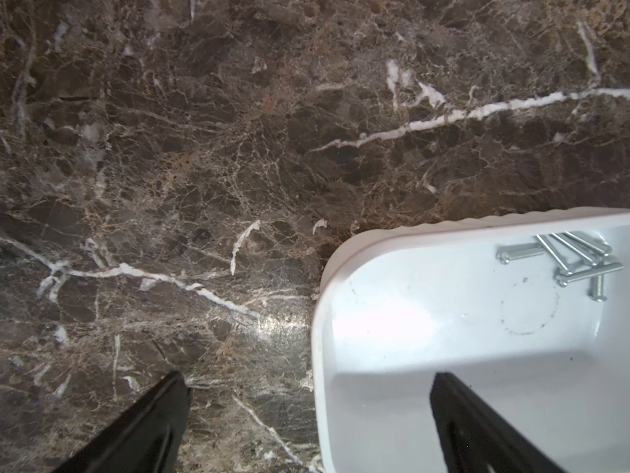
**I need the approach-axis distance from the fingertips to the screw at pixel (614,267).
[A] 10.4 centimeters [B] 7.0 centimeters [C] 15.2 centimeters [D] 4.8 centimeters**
[A] 10.4 centimeters

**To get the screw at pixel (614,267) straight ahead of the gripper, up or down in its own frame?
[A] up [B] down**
[B] down

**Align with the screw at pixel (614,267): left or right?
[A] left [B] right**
[B] right

